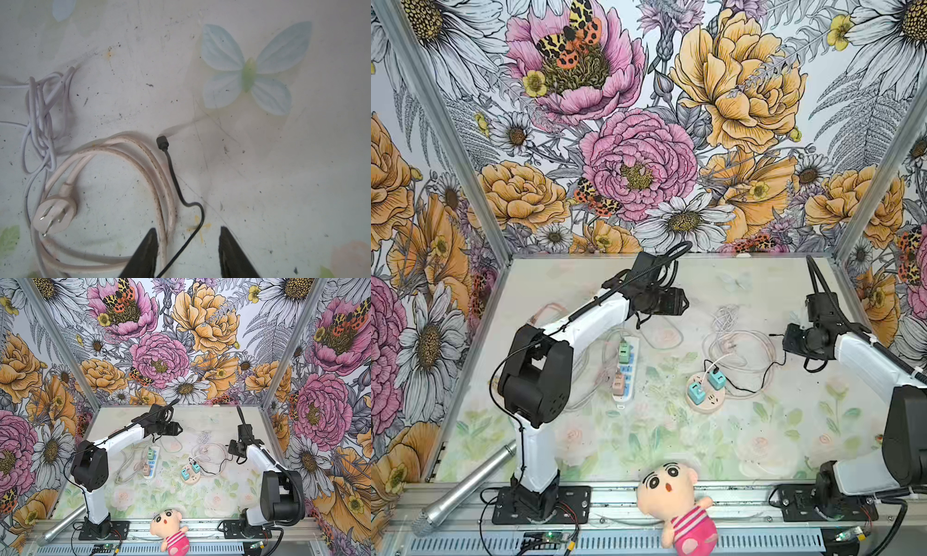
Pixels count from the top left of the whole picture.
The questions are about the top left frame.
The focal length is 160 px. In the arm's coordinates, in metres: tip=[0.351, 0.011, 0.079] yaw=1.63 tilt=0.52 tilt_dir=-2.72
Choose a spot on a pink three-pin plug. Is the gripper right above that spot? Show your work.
Pink three-pin plug: pixel (53, 213)
Where the gripper would land: (199, 199)
Offset right in the picture ≈ -0.154 m
Offset up in the picture ≈ -0.015 m
Picture right, in the arm's axes = (cos(yaw), sin(yaw)) = (cos(1.63), sin(1.63)) = (-0.059, 0.998)
Picture up, in the arm's axes = (-sin(yaw), cos(yaw)) = (-0.998, -0.059)
Move = offset right * picture right + offset up * picture up = -0.154 * (-0.059, 0.998) + (-0.015) * (-0.998, -0.059) = (0.024, -0.153) m
Goal = tip + move = (0.351, 0.011) + (0.024, -0.153) = (0.375, -0.142) m
Distance to move = sqrt(0.024^2 + (-0.153)^2) = 0.155 m
Lined up (within 0.02 m)? 0.155 >= 0.02, so no
